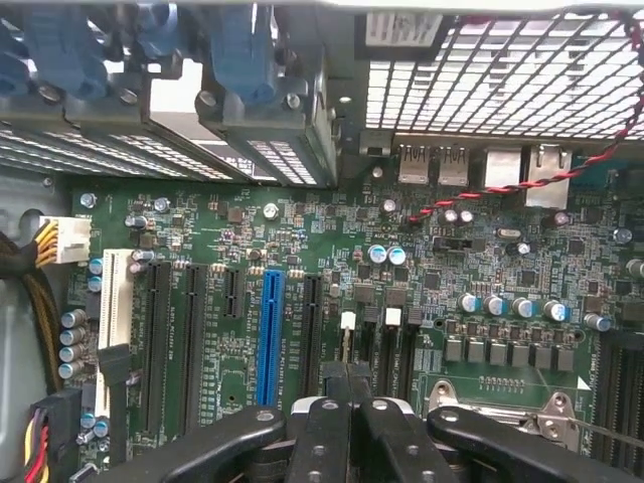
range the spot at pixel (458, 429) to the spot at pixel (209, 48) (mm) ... 105
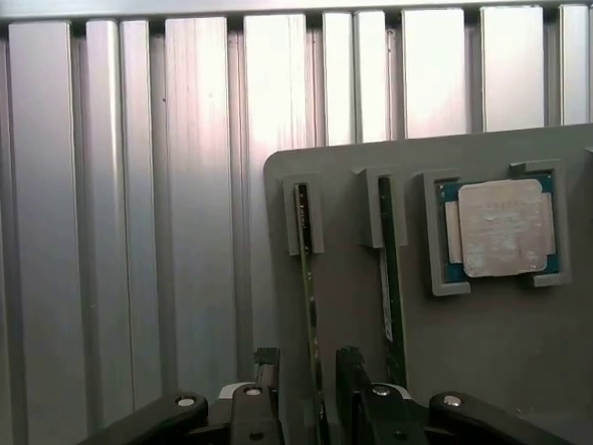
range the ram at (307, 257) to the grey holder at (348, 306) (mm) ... 36
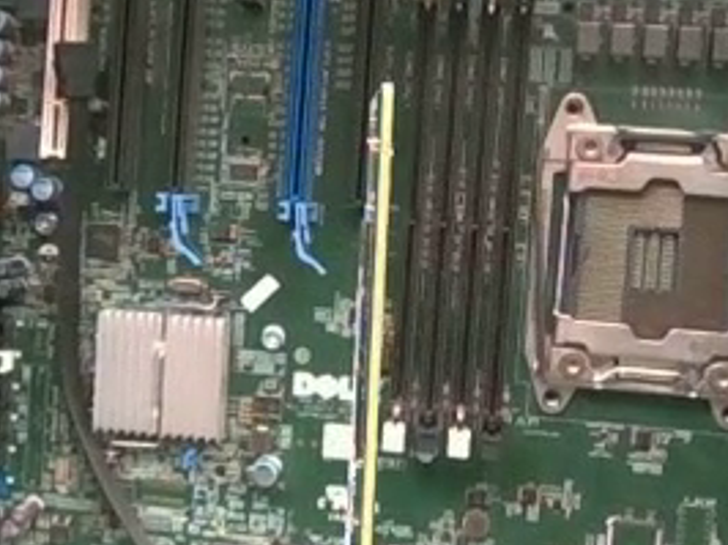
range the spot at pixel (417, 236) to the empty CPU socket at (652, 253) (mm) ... 75
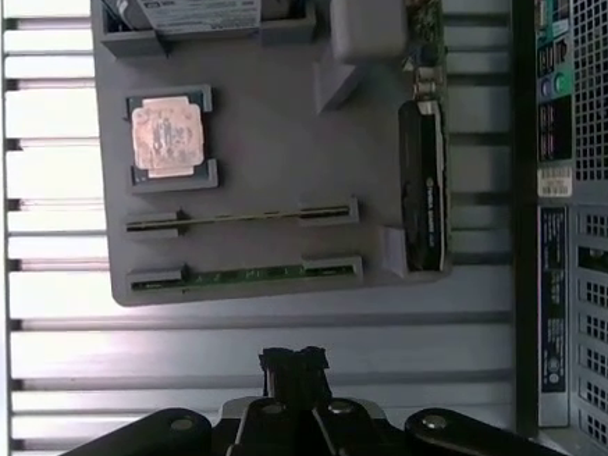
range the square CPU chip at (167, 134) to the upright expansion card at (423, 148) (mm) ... 154
